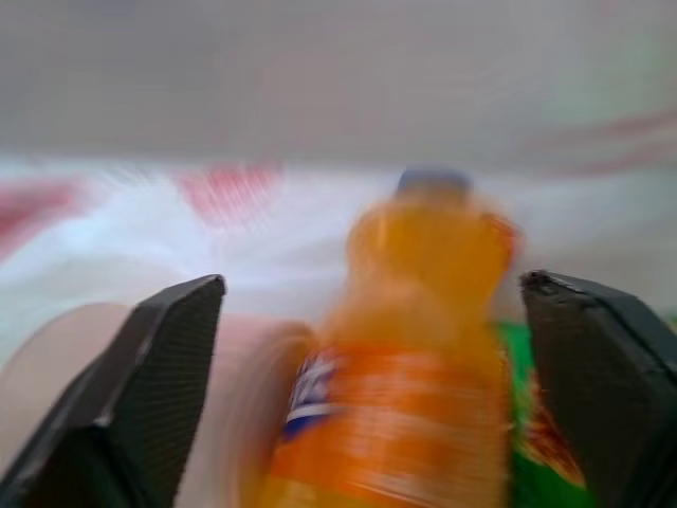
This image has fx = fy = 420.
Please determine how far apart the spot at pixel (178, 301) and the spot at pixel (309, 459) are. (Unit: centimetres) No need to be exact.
5
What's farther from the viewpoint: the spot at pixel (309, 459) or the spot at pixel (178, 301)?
spot at pixel (309, 459)
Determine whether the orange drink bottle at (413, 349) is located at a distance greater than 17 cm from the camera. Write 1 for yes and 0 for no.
0
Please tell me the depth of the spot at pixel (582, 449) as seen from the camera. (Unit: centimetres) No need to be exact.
7
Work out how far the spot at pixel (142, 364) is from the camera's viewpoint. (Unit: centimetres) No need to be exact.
6
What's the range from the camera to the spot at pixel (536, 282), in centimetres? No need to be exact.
9
